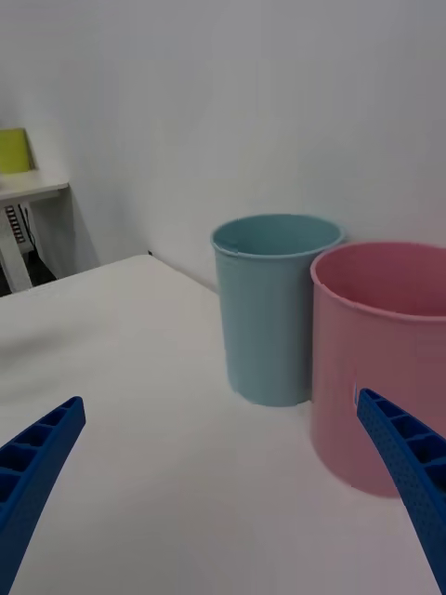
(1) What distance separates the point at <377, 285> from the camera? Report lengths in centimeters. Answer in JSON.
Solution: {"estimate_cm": 41.2}
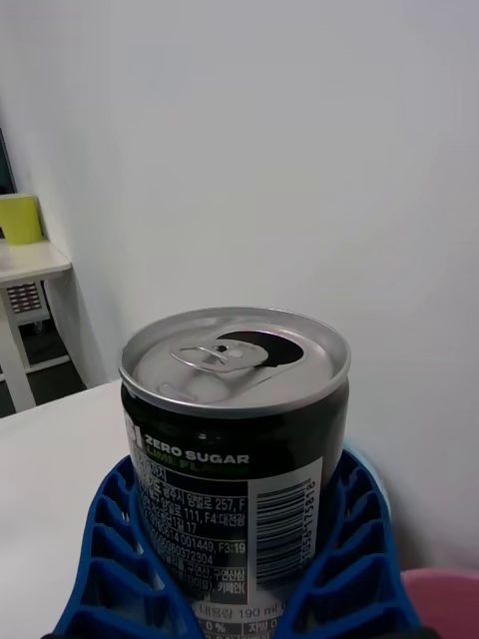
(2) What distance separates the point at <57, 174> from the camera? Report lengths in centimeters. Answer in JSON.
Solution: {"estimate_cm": 118.5}
